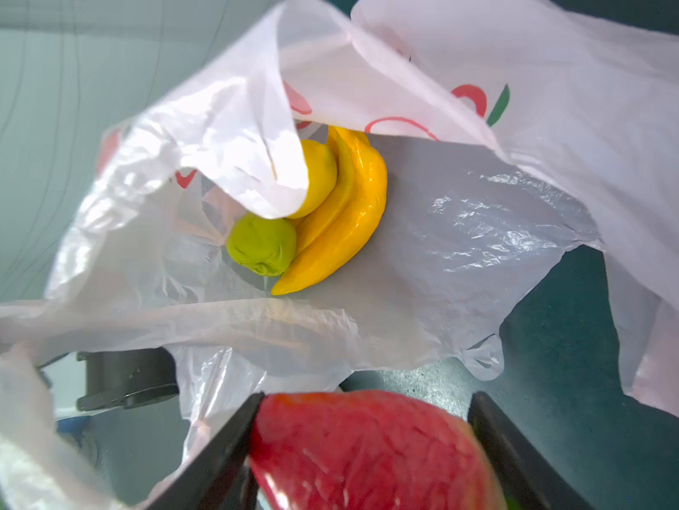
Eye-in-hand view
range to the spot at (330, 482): 6.5 cm.
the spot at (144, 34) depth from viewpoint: 43.7 cm.
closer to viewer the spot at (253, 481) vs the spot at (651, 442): The spot at (253, 481).
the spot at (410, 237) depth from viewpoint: 29.2 cm.
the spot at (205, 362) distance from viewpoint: 18.1 cm.
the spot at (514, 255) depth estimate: 23.3 cm.
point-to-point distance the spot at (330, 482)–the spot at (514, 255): 23.1 cm.
